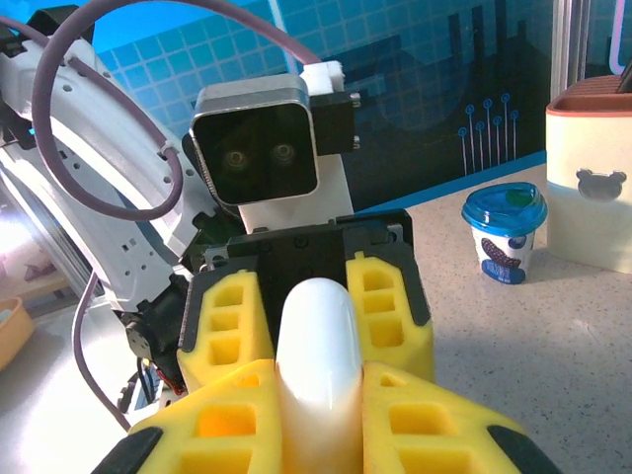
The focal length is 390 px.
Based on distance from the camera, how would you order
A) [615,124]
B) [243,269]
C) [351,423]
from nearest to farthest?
[351,423]
[243,269]
[615,124]

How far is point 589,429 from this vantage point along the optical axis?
13.23 inches

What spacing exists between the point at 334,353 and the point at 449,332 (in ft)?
1.39

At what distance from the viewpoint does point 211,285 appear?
145 millimetres

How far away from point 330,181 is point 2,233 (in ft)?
2.59

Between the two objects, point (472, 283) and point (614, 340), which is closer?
point (614, 340)

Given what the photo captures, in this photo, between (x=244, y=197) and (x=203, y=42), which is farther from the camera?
(x=203, y=42)

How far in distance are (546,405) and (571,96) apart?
35.3 cm

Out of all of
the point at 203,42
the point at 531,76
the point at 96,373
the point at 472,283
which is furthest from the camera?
the point at 531,76

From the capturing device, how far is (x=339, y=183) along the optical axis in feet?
0.57

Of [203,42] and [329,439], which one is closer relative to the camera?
[329,439]

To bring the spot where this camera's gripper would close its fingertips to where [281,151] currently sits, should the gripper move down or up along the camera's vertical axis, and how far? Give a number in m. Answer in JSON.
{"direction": "up", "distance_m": 0.067}

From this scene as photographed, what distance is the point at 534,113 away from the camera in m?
0.78

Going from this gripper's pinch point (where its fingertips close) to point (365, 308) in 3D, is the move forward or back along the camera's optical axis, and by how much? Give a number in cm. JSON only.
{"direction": "forward", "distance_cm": 3.9}

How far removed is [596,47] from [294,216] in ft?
2.56

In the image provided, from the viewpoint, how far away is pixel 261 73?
0.66m

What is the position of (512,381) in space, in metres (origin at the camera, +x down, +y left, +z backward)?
(0.144, -0.200, -0.393)

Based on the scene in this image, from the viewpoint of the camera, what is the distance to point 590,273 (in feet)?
1.59

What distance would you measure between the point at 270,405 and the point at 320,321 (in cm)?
2.6

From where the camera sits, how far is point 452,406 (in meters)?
0.07

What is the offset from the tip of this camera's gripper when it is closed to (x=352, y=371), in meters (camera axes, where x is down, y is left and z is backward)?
(-0.007, -0.006, 0.012)

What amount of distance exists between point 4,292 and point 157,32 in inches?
23.22

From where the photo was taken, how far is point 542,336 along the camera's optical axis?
16.86 inches

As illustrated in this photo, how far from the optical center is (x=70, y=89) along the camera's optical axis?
289 mm

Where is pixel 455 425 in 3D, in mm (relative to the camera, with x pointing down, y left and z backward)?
(30, -23, -63)

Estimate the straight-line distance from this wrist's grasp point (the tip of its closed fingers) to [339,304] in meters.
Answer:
0.02

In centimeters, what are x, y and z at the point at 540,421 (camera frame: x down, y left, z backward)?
(16.6, -20.6, -35.2)
